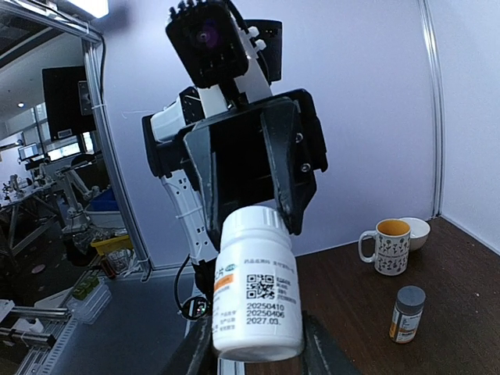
[request] Which is longer, physically speaking: the QR code or the white bottle?
[a] the white bottle [b] the QR code
[reply] a
[request] Is the QR code to the left or right of the cream mug in the image?
[a] left [b] right
[reply] a
[request] Consider the cream mug. Is the white bottle to its right or its left in the image?
[a] right [b] left
[reply] b
[request] Would carrying the cream mug to the white bottle move it farther from the camera or closer to the camera?
[a] farther [b] closer
[reply] b
[request] If the robot picked up the cream mug and carried it to the QR code, would that object end up farther from the camera or closer to it than where it started?
[a] closer [b] farther
[reply] a
